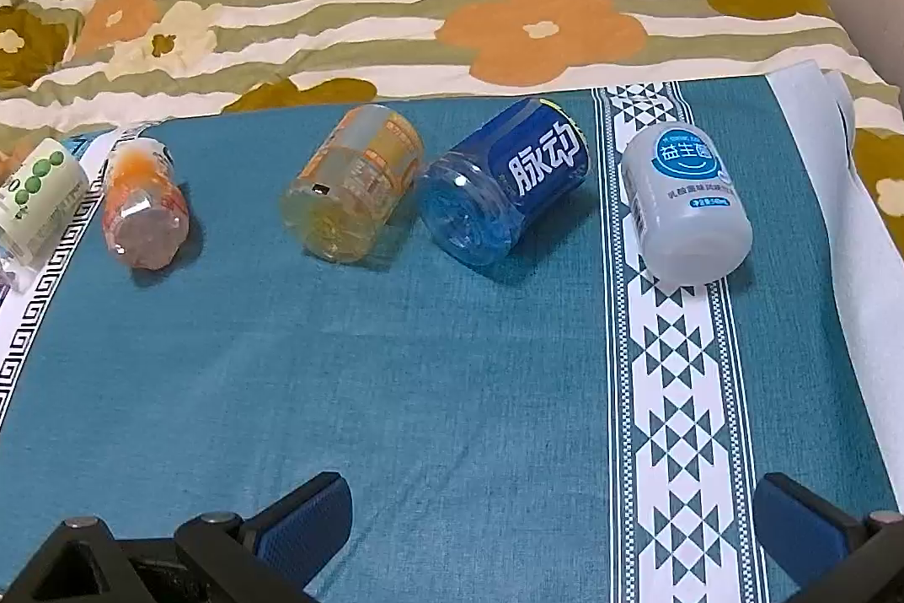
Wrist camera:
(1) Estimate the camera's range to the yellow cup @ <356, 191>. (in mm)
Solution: The camera is 323 millimeters from the yellow cup @ <356, 191>.
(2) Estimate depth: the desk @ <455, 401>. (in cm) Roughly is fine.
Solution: 31 centimeters.
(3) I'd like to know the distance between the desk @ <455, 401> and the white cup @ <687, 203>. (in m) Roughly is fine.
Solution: It's about 0.15 meters.
